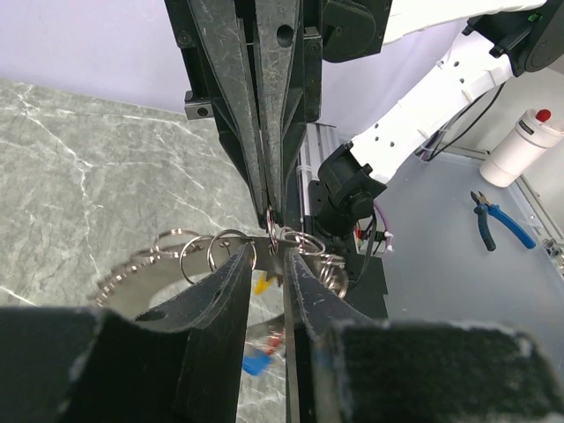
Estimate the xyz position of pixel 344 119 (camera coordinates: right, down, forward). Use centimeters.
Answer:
(14.0, -20.8, 76.2)

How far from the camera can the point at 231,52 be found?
0.141 m

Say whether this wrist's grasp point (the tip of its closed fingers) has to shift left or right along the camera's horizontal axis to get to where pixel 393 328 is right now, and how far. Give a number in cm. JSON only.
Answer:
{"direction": "right", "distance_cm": 1.7}

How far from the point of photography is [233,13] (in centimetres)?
13.7

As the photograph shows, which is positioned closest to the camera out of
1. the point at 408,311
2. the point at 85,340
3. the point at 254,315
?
the point at 85,340

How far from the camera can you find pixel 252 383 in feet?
1.301

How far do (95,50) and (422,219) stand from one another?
68.7 cm

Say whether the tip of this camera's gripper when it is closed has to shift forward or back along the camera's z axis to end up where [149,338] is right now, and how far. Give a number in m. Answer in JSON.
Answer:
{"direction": "back", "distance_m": 0.108}

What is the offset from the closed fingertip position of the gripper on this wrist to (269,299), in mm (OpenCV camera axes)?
(-10, 99, 322)

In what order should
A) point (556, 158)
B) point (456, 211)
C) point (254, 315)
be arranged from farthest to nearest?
point (556, 158) > point (456, 211) > point (254, 315)

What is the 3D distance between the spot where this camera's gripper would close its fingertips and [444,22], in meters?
0.283

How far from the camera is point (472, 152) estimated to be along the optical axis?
0.850 metres

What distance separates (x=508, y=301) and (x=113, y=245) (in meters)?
0.622

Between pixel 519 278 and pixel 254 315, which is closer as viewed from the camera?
pixel 254 315

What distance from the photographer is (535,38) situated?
0.345 meters

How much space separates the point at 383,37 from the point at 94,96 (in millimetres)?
646

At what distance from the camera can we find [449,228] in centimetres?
65.0

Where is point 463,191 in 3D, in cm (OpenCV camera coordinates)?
(39.2, -4.8, 73.8)

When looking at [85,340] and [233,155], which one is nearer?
[85,340]

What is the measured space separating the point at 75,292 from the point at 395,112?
0.454 meters

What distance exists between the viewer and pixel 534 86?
775 millimetres

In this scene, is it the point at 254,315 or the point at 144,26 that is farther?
the point at 144,26

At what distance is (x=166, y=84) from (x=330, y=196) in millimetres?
427

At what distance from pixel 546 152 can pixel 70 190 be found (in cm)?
103.2

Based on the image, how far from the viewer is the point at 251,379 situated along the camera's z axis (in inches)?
15.73

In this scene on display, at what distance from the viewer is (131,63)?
25.78 inches

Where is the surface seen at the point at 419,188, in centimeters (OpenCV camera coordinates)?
(28.7, -5.3, 71.0)
